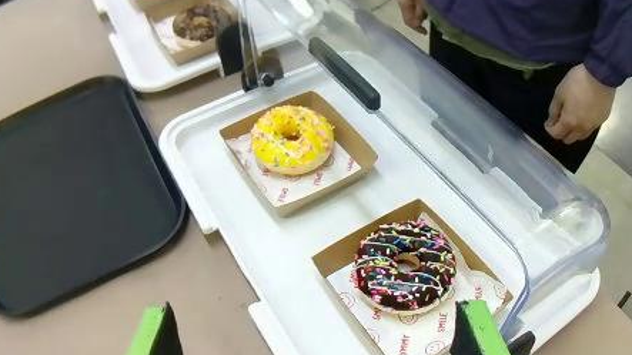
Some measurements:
Q1. If the picture were mirrored top-to-bottom, would the yellow donut located at column 293, row 140 then sit nearer the bottom edge than the chocolate donut located at column 413, row 244?
Options: no | yes
A1. yes

Q2. Which way should the camera pan to bring the chocolate donut located at column 413, row 244 to the centre of the view, right or left?
Options: right | left
A2. right

Q3. If someone said the yellow donut located at column 293, row 140 is to the right of the chocolate donut located at column 413, row 244 in this photo, would they be wrong?
Options: no | yes
A3. yes

Q4. With sorted(objs, key=lambda o: o.x), would the black tray located at column 77, row 198 appear before or after a detection at the image's centre column?
Options: after | before
A4. before

